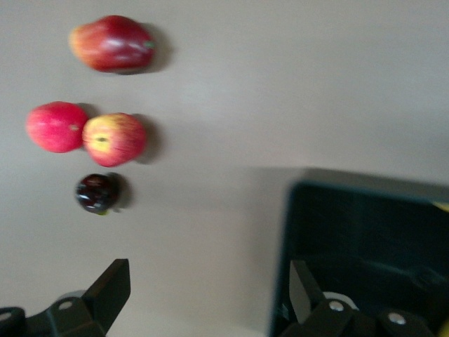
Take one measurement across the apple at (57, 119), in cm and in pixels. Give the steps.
True span ≈ 7.2 cm
Opposite edges: (50, 151), (61, 102)
Apparent span = √((61 - 50)² + (151 - 102)²) = 50 px
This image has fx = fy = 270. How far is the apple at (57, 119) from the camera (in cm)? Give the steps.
Distance from the camera = focal length × true span / apparent span = 270 × 7.2 / 50 = 38.9 cm
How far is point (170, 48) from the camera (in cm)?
35.5
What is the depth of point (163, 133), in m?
0.387
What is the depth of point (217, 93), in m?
0.348
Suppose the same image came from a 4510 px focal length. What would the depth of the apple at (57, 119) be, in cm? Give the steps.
Distance from the camera = focal length × true span / apparent span = 4510 × 7.2 / 50 = 649.4 cm
